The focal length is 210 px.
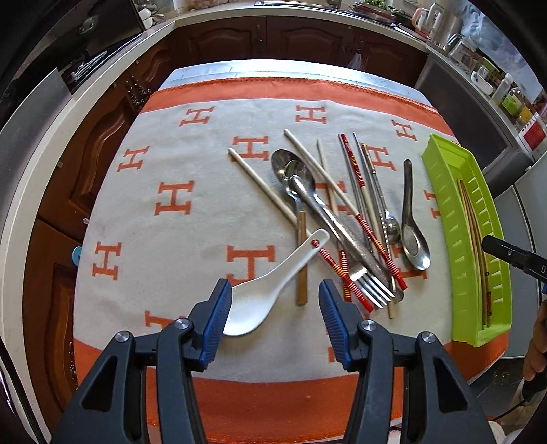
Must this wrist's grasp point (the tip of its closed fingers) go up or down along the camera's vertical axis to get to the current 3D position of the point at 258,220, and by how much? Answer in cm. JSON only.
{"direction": "up", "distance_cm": 4.6}

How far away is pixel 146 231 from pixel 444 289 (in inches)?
14.09

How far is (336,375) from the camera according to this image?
0.155 m

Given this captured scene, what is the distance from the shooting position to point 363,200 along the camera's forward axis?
225 mm

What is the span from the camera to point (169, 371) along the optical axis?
5.0 centimetres

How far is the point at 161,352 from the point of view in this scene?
0.190ft

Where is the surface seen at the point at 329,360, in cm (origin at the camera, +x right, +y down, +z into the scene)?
(5.2, 11.8, 16.1)

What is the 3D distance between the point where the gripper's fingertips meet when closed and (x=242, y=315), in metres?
0.059

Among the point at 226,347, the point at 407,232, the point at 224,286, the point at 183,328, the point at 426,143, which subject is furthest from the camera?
the point at 426,143

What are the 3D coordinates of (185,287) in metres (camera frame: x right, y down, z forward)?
(-0.083, 0.053, 0.184)

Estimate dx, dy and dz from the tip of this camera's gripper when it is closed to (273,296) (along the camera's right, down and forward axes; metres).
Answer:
(0.001, 0.021, 0.045)

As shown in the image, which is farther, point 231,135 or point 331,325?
point 231,135

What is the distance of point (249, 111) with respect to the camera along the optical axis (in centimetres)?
27.9

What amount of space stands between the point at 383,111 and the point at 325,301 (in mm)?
370

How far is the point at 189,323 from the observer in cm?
7.7

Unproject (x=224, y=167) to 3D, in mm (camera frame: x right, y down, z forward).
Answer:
(-57, -76, 236)

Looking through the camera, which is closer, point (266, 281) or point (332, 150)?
point (266, 281)

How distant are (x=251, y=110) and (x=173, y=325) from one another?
0.998 feet

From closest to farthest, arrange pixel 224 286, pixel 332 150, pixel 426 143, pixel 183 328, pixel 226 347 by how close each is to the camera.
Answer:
pixel 183 328 → pixel 224 286 → pixel 226 347 → pixel 332 150 → pixel 426 143

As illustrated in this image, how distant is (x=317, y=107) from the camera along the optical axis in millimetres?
287

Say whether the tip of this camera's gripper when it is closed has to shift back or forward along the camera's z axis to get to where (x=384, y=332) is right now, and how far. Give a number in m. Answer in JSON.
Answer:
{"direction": "back", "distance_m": 0.060}

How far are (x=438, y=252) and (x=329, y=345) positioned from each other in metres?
0.179

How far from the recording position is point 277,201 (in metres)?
0.215

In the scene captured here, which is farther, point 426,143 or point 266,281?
point 426,143

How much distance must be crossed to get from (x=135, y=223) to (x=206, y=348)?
19.8 cm

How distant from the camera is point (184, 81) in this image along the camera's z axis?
0.330 metres

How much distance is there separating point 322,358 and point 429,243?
0.185 m
